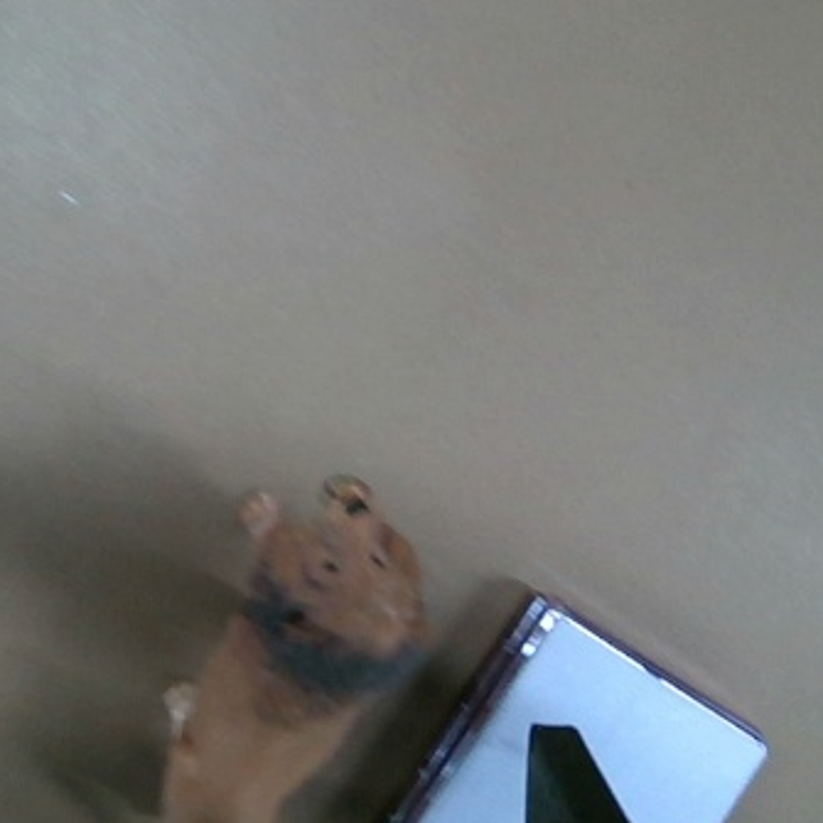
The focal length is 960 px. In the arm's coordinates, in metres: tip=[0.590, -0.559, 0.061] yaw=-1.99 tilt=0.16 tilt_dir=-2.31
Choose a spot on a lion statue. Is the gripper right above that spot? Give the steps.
Lion statue: at (291, 708)
Where the gripper would land: (242, 705)
Error right in the image ≈ 0.008 m
Error up in the image ≈ 0.001 m
Image right, in the arm's axes = (cos(yaw), sin(yaw)) = (cos(-1.99), sin(-1.99)) = (-0.407, -0.913)
Image up, in the arm's axes = (-sin(yaw), cos(yaw)) = (0.913, -0.407)
Move = error right × image right + error up × image up = 0.008 × (-0.407, -0.913) + 0.001 × (0.913, -0.407) = (-0.002, -0.008) m
Target = tip + move = (0.590, -0.559) + (-0.002, -0.008) = (0.588, -0.567) m
Length of the move = √((-0.002)² + (-0.008)²) = 0.008 m
Lined up (within 0.02 m)? 0.008 < 0.02, so yes
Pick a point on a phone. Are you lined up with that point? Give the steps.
Phone: at (499, 797)
Where the gripper would land: (242, 705)
Error right in the image ≈ 0.063 m
Error up in the image ≈ -0.046 m
Image right, in the arm's axes = (cos(yaw), sin(yaw)) = (cos(-1.99), sin(-1.99)) = (-0.407, -0.913)
Image up, in the arm's axes = (-sin(yaw), cos(yaw)) = (0.913, -0.407)
Move = error right × image right + error up × image up = 0.063 × (-0.407, -0.913) + (-0.046) × (0.913, -0.407) = (-0.068, -0.039) m
Target = tip + move = (0.590, -0.559) + (-0.068, -0.039) = (0.522, -0.598) m
Length of the move = √((-0.068)² + (-0.039)²) = 0.078 m
Lined up (within 0.02 m)? 0.078 ≥ 0.02, so no
